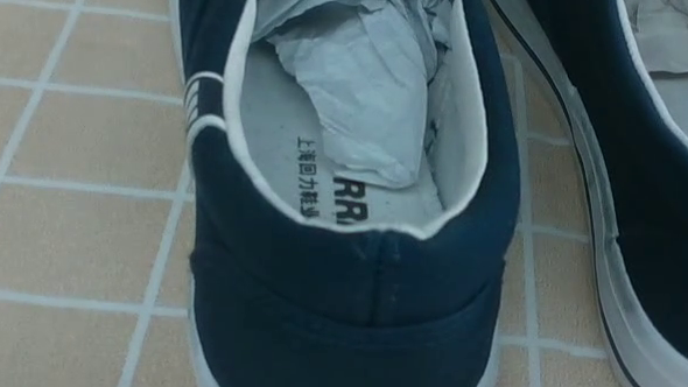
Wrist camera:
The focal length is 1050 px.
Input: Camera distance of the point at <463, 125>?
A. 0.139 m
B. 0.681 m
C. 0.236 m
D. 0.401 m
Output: C
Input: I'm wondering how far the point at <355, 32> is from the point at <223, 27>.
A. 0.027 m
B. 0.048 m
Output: B
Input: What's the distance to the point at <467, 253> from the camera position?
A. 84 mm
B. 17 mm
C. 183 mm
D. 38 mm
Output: C
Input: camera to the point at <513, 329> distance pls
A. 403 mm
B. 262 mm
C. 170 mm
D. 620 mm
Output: B
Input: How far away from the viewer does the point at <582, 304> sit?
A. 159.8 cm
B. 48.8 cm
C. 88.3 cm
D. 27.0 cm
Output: D
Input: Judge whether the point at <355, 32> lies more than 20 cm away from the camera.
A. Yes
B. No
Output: A
